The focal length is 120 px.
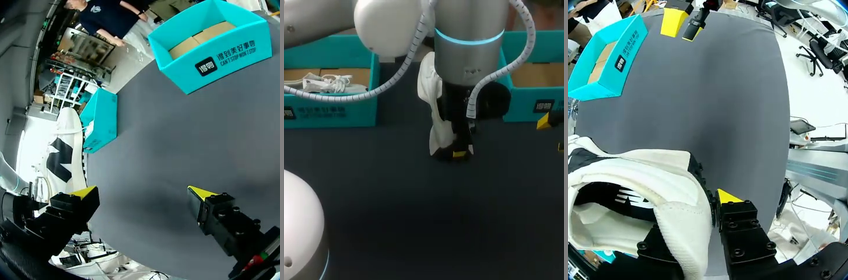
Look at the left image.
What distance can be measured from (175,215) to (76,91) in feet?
13.305

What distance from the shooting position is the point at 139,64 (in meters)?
2.250

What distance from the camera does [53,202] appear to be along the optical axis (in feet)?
0.200

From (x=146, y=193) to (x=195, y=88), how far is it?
0.402 meters

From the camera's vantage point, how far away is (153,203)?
15.22 inches

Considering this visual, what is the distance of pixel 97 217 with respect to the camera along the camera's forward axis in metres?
0.691

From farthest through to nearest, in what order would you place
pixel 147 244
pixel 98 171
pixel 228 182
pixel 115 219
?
pixel 98 171, pixel 115 219, pixel 147 244, pixel 228 182

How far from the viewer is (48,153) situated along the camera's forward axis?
0.694 ft

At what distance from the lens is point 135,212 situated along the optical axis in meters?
0.442

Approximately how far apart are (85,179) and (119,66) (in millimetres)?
3573

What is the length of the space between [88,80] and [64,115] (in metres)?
3.387

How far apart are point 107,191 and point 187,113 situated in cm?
56.8

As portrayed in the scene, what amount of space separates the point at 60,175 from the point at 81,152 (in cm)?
7.1

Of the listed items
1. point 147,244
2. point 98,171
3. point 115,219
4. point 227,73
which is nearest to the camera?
point 227,73

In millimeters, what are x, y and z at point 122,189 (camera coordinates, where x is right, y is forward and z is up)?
(-80, 528, -226)

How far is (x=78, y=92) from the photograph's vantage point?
130.86 inches

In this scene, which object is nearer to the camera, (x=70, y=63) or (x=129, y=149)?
(x=129, y=149)

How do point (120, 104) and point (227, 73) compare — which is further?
point (120, 104)

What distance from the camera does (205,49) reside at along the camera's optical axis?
199mm

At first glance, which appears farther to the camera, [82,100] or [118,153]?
[82,100]

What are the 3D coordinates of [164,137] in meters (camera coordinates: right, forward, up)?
(0.082, 0.410, 0.007)

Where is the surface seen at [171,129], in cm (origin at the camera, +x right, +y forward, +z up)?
(10.5, 39.4, 3.6)

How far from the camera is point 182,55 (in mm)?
231
